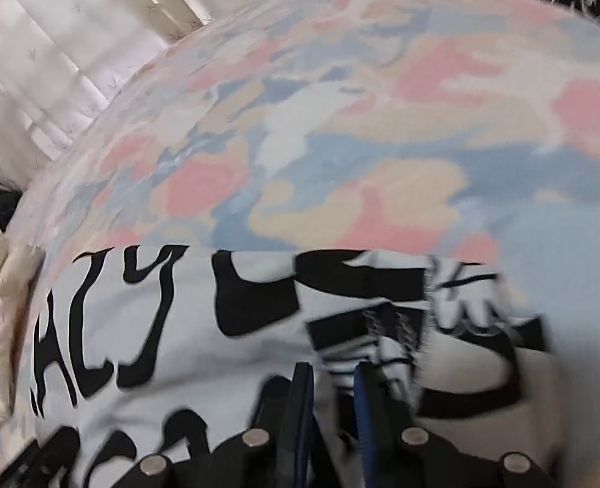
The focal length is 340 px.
* **depth at pixel (469,437) (centimeters):** 7.5
* **nearer to lens (pixel (353,245) / pixel (89,180)):** pixel (353,245)
* **pixel (309,49) depth (centimeters):** 35.5
* **pixel (84,77)/pixel (275,229) closer to camera:** pixel (275,229)
* **pixel (443,456) depth value (centimeters):** 5.7
* **estimated 3D distance, pixel (275,229) to pixel (443,456) (centimeters):** 17.0
* **pixel (353,245) ↔ pixel (84,77) distance (centimeters):** 130.7
